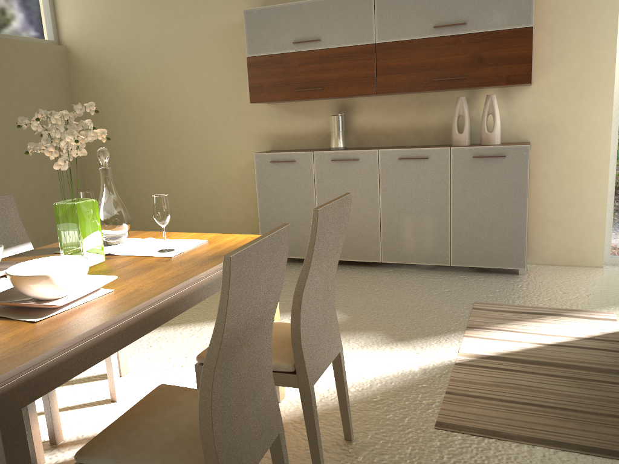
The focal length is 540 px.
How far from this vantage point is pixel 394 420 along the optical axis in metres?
2.32

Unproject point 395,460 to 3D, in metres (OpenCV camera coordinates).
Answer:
(0.33, 0.87, 2.05)

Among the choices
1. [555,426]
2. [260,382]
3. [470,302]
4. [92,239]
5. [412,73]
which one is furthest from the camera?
[412,73]

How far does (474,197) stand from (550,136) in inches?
30.7

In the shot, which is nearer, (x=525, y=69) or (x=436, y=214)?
(x=525, y=69)

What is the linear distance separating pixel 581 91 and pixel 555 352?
88.5 inches

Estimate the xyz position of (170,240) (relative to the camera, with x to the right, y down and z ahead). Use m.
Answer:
(-0.62, 0.04, 2.41)

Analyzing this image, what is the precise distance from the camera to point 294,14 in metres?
4.44

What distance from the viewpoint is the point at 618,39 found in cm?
402

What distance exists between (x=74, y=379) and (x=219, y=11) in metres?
3.63

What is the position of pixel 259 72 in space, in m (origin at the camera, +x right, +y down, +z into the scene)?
(-0.43, -1.39, 4.67)

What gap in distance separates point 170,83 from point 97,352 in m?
4.47

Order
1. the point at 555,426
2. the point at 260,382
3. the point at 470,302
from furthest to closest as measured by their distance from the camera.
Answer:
the point at 470,302
the point at 555,426
the point at 260,382

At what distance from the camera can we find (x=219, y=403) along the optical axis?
1278mm

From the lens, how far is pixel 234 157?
5.32 meters

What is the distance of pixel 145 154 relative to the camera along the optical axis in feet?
18.7

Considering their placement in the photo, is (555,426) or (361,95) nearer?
(555,426)

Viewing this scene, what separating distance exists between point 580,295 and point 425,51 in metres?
2.12

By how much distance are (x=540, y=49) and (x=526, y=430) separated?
10.1 ft

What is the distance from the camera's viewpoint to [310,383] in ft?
6.01

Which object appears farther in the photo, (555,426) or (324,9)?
(324,9)

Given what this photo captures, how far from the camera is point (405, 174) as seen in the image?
4383 mm

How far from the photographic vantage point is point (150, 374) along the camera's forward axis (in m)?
2.88
